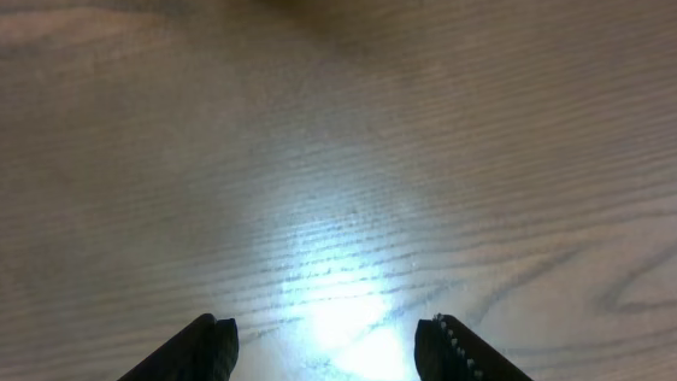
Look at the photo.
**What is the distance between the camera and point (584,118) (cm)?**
22.6 centimeters

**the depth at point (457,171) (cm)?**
22.6 centimeters

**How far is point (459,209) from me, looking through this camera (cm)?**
23.2 centimeters

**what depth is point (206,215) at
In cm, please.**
21.6 centimeters

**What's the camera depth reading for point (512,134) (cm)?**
22.4 centimeters

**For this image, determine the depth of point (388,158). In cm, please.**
21.9 centimeters

